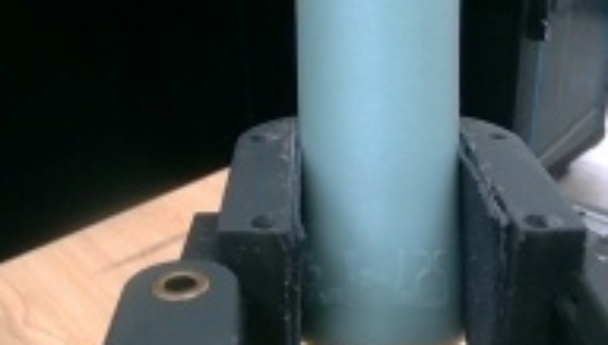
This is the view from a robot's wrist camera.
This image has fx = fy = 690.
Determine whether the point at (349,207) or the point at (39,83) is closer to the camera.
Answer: The point at (349,207)
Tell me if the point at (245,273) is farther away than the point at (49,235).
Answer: No
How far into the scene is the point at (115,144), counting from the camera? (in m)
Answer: 1.39 m
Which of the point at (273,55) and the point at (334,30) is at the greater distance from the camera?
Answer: The point at (273,55)
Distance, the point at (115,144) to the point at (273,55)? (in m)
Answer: 0.41 m
